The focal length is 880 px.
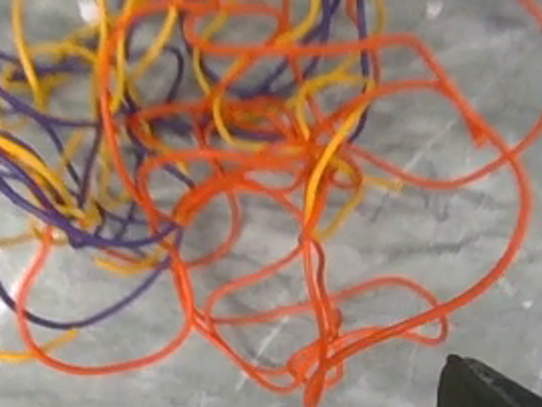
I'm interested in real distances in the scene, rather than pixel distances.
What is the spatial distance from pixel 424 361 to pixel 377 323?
0.020 metres

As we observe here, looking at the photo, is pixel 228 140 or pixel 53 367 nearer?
pixel 228 140

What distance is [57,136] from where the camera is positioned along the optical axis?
26.3 cm

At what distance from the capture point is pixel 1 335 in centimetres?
27.9

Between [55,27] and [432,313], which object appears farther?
[432,313]

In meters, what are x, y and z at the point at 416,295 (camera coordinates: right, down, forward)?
(0.045, 0.029, 0.277)

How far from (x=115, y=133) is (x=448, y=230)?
0.105 m

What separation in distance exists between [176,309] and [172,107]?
65 millimetres

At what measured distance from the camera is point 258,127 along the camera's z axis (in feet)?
0.860

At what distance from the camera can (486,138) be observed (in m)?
0.265

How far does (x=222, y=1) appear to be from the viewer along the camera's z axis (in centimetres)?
25.4

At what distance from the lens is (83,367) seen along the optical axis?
0.282 metres

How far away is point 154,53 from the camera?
25.7cm

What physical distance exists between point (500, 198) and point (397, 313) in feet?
0.156

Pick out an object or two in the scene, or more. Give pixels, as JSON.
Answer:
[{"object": "cables", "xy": [204, 133]}]

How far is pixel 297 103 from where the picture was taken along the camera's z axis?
26.1 centimetres

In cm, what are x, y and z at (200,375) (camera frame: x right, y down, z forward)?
(-2.3, 5.7, 28.3)
